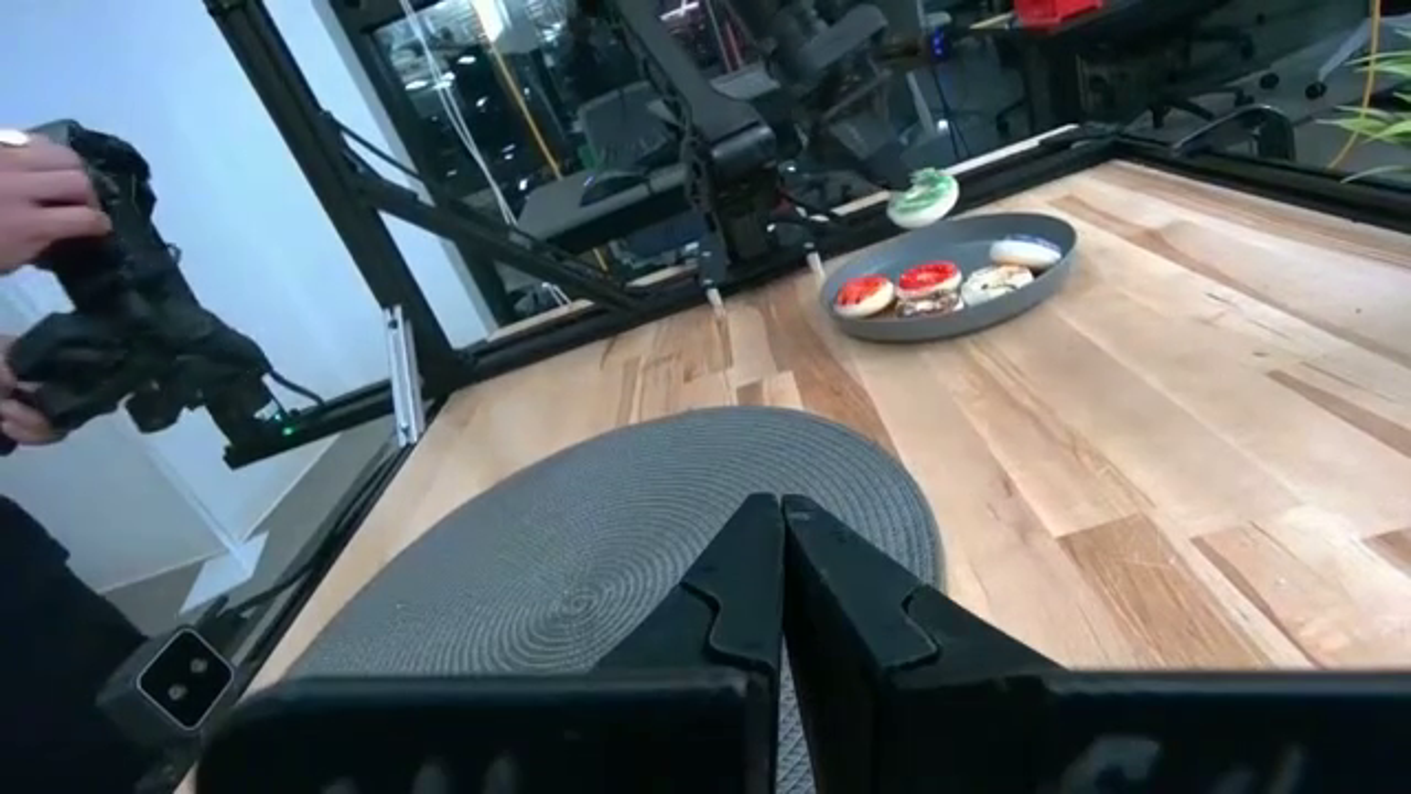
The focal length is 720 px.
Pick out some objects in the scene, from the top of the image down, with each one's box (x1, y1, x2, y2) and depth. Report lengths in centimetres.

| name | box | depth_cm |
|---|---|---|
| gray round tray | [820, 214, 1076, 342] | 61.9 |
| white frosted donut | [990, 236, 1063, 269] | 51.7 |
| red frosted donut | [897, 262, 961, 300] | 54.4 |
| white frosted donut | [961, 265, 1034, 307] | 50.2 |
| white frosted donut | [833, 276, 895, 320] | 55.4 |
| gray round placemat | [293, 408, 944, 792] | 40.9 |

